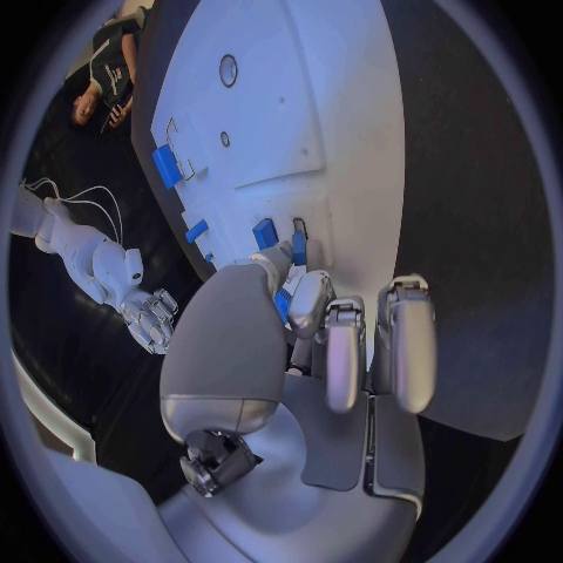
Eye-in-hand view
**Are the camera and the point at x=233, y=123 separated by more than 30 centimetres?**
nope

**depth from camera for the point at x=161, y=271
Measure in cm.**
94.9

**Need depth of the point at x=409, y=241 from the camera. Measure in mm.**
89

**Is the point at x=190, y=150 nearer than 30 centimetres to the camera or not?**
yep

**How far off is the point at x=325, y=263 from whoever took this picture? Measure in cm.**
14.1

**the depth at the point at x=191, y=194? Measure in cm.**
24.0

